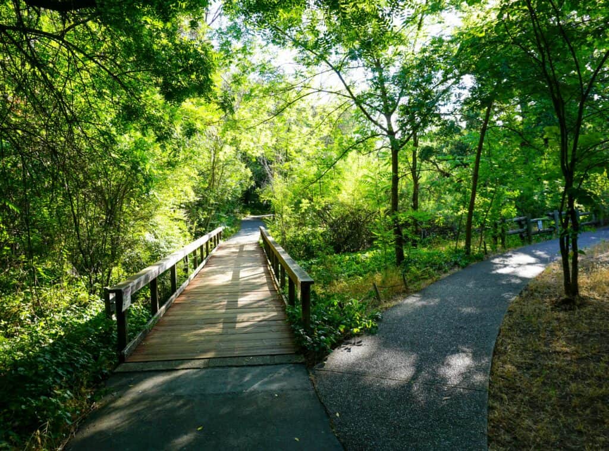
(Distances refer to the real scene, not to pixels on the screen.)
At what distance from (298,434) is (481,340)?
2846 millimetres

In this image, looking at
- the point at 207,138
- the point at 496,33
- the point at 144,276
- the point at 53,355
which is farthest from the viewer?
the point at 207,138

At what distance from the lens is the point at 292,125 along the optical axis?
12344mm

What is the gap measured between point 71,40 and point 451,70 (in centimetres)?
587

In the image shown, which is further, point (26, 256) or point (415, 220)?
point (415, 220)

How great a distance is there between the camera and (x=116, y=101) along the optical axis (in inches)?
231

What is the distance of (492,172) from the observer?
10328 mm

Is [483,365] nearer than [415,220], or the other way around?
[483,365]

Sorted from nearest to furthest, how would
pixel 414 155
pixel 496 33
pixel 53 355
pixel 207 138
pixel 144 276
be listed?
pixel 53 355, pixel 144 276, pixel 496 33, pixel 414 155, pixel 207 138

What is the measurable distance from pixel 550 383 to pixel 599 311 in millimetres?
2257

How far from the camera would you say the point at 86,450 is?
260 cm

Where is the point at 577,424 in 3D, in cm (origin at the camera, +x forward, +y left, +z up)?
(283, -213, -155)

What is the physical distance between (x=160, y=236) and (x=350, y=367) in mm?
6610

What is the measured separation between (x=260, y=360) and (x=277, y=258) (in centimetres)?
431

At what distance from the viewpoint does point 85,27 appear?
14.4 feet

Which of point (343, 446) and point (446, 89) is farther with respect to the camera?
point (446, 89)

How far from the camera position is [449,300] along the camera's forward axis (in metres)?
6.36

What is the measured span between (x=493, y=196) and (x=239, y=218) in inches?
1016

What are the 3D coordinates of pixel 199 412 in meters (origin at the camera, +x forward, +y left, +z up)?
(3.08, 0.89, -1.58)

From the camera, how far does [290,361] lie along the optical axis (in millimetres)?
4109

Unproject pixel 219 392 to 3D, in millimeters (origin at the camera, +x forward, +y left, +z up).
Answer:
(3422, 800, -1575)

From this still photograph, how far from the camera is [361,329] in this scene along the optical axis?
5.05 metres

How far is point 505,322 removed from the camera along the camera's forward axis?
5.09m
